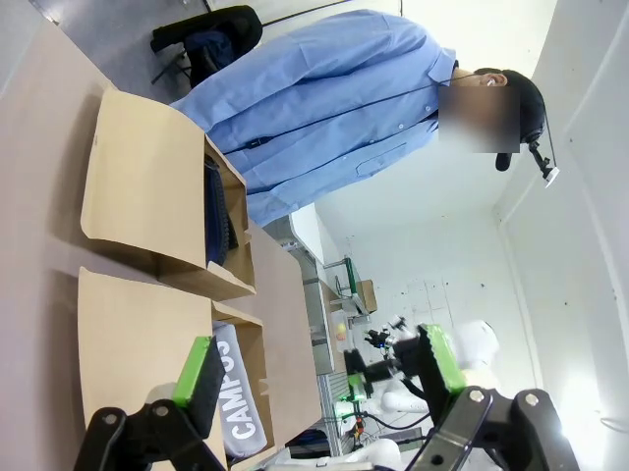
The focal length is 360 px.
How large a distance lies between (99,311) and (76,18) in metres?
1.748

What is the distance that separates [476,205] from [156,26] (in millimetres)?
3827

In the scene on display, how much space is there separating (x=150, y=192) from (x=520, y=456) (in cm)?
44.1

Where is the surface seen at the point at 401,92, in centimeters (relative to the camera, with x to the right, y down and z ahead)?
(18.6, -31.6, 70.0)

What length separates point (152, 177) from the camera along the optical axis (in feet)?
1.372

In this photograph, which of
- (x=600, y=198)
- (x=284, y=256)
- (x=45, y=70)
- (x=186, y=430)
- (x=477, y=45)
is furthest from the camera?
(x=477, y=45)

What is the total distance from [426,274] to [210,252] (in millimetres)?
3714

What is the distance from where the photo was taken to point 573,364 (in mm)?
2548

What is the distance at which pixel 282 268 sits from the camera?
1.120 metres

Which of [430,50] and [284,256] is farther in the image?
[284,256]

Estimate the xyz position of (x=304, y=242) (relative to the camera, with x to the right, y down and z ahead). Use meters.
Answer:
(-0.048, 0.010, 1.691)

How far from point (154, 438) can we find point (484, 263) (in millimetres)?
4279

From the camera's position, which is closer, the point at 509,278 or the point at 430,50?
the point at 430,50

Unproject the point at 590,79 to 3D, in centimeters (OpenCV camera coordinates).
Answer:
(211.1, -123.1, 193.2)

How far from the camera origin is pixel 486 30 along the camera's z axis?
8.105ft

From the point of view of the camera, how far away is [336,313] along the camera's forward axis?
229.0 cm

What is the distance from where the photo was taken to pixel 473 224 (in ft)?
13.389

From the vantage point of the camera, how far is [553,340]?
293.5cm

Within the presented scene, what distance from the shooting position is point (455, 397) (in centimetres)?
9.1

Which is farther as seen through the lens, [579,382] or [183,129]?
[579,382]

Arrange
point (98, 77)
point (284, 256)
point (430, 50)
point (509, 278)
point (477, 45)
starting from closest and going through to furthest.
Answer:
point (98, 77)
point (430, 50)
point (284, 256)
point (477, 45)
point (509, 278)

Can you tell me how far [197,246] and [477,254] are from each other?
403.2 centimetres

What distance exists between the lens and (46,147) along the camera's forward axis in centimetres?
31.3
